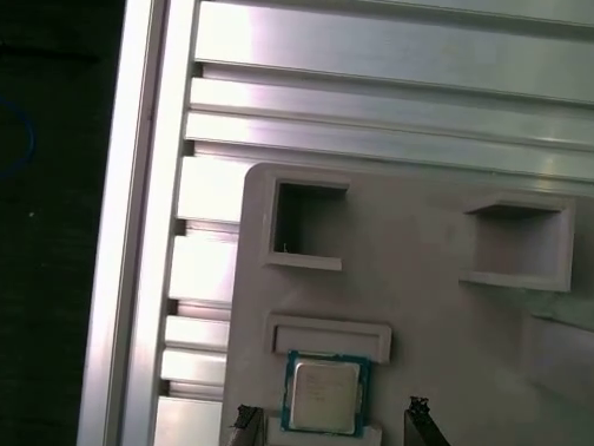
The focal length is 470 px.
What's the distance from my viewpoint to the cpu @ (323,394), in inches? Round it. Leave out the unit.
Answer: 8
What's the depth to the spot at pixel (383,78), in inches? Round it. Leave out the unit.
Answer: 9
Looking at this photo, what's the depth of the spot at pixel (380,4), in inches? Round it. Leave out the unit.
Answer: 9
Let me know the depth of the spot at pixel (14,24). Use inches. Round it. Leave out the unit.
Answer: 44
depth from camera for the spot at pixel (351,320)
Use inches. Round it. Leave out the unit.
Answer: 9
I want to know how far the spot at pixel (482,155) is from the camera. Use inches. Round it. Leave out the unit.
Answer: 9
What's the range from the camera to the spot at pixel (182,58), in inches? Round it. Leave out the unit.
Answer: 9
How far would I have to move to get from the cpu @ (323,394) to the spot at pixel (383,78) in a straight line, in inches? Round it. Leave out the unit.
Answer: 6
